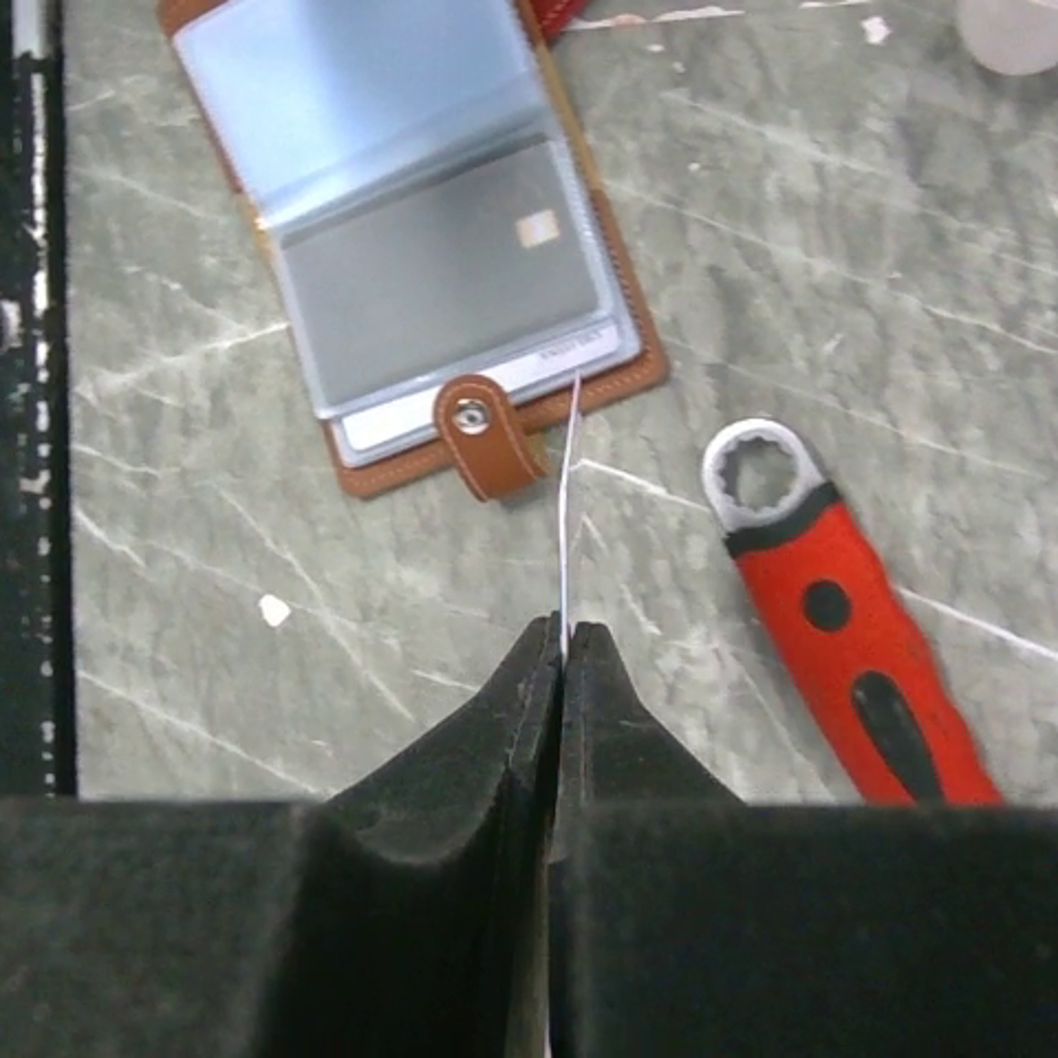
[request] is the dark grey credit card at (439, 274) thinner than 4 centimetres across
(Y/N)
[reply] N.
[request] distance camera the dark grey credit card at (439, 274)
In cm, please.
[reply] It's 27.3 centimetres away.
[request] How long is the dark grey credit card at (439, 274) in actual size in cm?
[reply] 8.6 centimetres or so.
